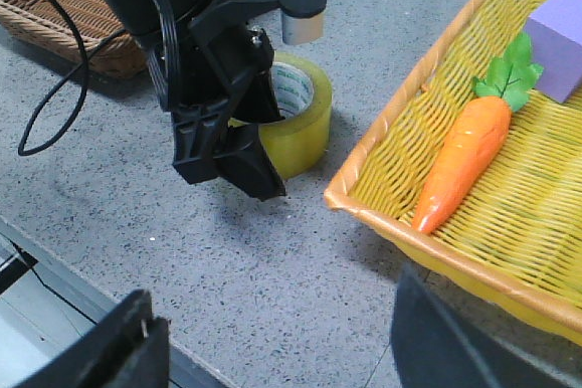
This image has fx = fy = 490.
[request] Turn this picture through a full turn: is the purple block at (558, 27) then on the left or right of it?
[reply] Right
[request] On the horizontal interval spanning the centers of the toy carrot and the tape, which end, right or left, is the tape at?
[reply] Left
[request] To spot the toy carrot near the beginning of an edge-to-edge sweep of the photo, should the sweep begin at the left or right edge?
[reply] Right
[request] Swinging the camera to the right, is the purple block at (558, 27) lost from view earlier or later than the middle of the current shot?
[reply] Later
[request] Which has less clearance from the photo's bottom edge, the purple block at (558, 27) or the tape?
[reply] The tape
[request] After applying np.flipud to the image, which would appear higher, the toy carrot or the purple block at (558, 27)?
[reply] The toy carrot
